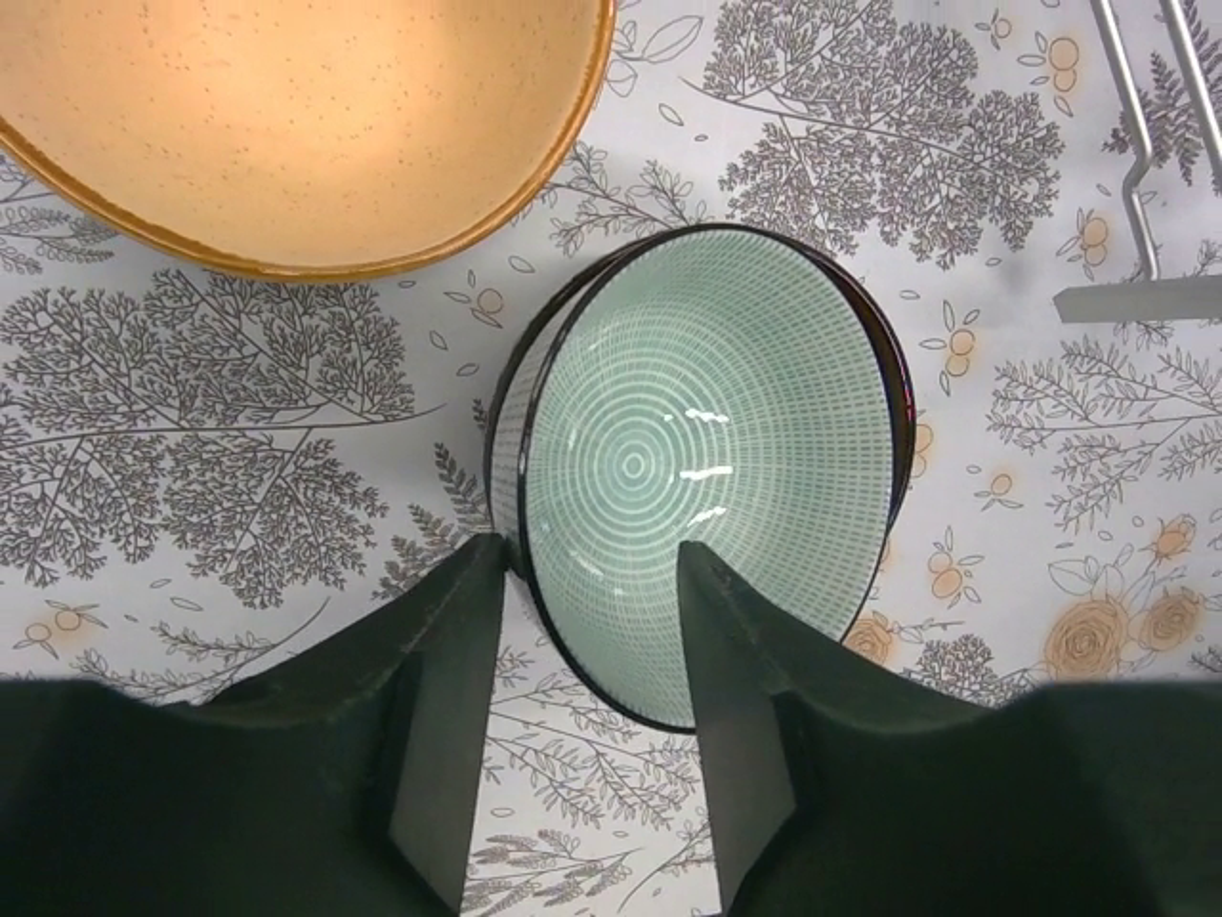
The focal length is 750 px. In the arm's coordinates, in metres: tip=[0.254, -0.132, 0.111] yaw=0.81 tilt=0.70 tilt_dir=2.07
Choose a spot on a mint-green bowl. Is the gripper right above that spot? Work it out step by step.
Mint-green bowl: pixel (707, 459)
Where the gripper would land: (548, 500)
Gap right in the picture ≈ 0.046 m
Gap up in the picture ≈ 0.007 m
Picture right, in the arm's axes = (cos(yaw), sin(yaw)) = (cos(0.81), sin(0.81)) = (0.689, 0.724)
Picture up, in the arm's axes = (-sin(yaw), cos(yaw)) = (-0.724, 0.689)
Move = gap right · picture right + gap up · picture up = 0.046 · (0.689, 0.724) + 0.007 · (-0.724, 0.689) = (0.027, 0.038) m
Goal = tip + move = (0.254, -0.132) + (0.027, 0.038) = (0.281, -0.094) m
Length of the move = √(0.027² + 0.038²) = 0.047 m
Lined up (within 0.02 m)? 0.047 ≥ 0.02, so no
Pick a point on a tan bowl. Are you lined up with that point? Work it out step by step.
Tan bowl: pixel (287, 115)
Where the gripper would land: (548, 500)
Gap right in the picture ≈ -0.058 m
Gap up in the picture ≈ 0.093 m
Picture right, in the arm's axes = (cos(yaw), sin(yaw)) = (cos(0.81), sin(0.81)) = (0.689, 0.724)
Picture up, in the arm's axes = (-sin(yaw), cos(yaw)) = (-0.724, 0.689)
Move = gap right · picture right + gap up · picture up = -0.058 · (0.689, 0.724) + 0.093 · (-0.724, 0.689) = (-0.107, 0.022) m
Goal = tip + move = (0.254, -0.132) + (-0.107, 0.022) = (0.147, -0.110) m
Length of the move = √((-0.107)² + 0.022²) = 0.109 m
Lined up (within 0.02 m)? 0.109 ≥ 0.02, so no
